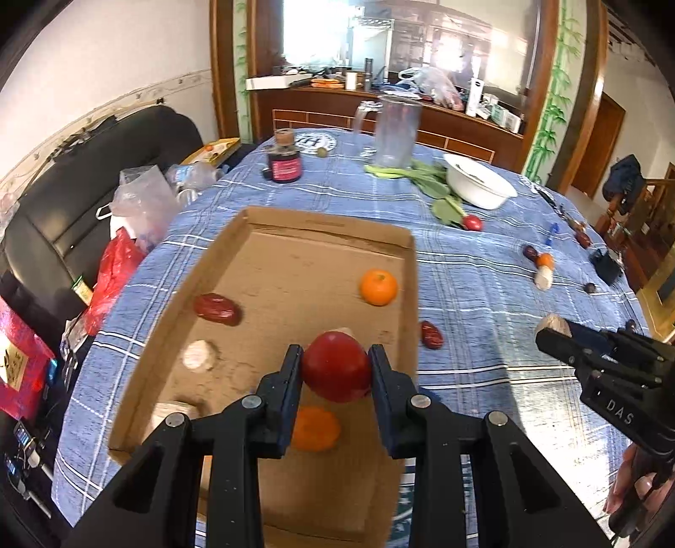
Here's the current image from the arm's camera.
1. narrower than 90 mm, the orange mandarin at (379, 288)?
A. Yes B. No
A
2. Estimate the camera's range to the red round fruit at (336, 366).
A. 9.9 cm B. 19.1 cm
A
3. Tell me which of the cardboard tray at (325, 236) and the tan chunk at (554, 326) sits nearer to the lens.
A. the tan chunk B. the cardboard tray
A
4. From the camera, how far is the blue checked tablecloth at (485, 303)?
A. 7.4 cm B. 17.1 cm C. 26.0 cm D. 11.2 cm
C
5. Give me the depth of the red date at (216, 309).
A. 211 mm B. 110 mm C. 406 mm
A
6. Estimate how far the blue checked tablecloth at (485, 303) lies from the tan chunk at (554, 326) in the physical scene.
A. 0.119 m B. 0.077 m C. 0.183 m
A
